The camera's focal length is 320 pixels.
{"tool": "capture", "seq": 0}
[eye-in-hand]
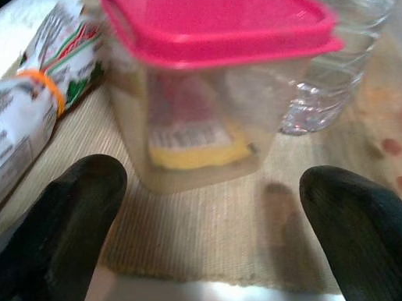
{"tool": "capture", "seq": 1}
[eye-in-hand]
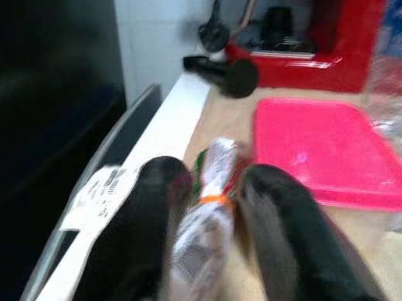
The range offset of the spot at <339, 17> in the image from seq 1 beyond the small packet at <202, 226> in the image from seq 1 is 0.21 meters.
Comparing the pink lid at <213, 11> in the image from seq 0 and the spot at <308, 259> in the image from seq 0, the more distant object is the spot at <308, 259> in the image from seq 0.
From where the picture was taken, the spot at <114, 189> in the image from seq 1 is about 0.22 meters away.
